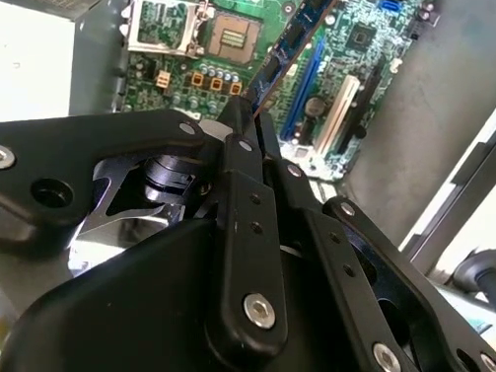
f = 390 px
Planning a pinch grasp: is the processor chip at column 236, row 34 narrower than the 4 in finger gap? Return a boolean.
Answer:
true
